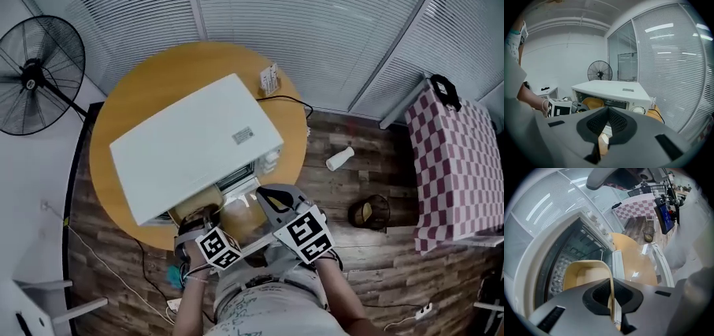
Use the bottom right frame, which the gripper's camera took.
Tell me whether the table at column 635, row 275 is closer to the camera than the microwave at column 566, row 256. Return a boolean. true
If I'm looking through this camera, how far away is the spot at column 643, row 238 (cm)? about 113.9 cm
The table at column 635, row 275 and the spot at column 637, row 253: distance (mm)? about 104 mm
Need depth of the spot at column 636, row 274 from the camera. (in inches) about 7.0 in
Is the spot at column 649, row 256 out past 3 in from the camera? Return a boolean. true
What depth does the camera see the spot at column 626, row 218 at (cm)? about 116.8 cm
